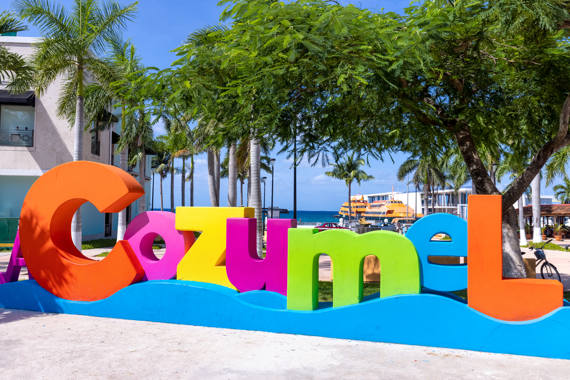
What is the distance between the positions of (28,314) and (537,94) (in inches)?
418

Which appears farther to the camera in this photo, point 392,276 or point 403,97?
point 403,97

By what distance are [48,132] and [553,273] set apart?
2431 centimetres

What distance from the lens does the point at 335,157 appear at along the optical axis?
9.40 meters

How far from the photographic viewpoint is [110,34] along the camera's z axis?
14750mm

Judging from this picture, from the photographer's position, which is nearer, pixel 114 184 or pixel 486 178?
pixel 114 184

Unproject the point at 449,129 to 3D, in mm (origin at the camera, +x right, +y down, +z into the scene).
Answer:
(3521, -1287, 8617)

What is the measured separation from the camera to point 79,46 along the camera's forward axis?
14195mm

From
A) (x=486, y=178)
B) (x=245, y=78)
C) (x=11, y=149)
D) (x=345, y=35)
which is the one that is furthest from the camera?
(x=11, y=149)

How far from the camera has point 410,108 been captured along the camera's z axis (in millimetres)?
7797

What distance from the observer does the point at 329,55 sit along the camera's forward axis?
19.4 ft

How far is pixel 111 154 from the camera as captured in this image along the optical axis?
27.9 meters

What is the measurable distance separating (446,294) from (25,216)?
8.29 metres

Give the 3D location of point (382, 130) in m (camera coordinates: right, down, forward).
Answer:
(2.34, -1.43, 9.71)

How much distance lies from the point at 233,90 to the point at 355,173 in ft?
164

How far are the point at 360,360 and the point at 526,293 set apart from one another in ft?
8.24

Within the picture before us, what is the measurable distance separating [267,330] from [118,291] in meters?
2.87

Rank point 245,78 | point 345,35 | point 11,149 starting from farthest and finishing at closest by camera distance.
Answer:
point 11,149 → point 245,78 → point 345,35

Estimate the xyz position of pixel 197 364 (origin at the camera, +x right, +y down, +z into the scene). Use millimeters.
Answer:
(-1107, 2202, 5098)

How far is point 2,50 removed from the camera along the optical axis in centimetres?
1262

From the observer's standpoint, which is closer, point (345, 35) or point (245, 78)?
point (345, 35)

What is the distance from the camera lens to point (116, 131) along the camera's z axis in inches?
1216

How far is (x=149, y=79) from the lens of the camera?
7.02 metres
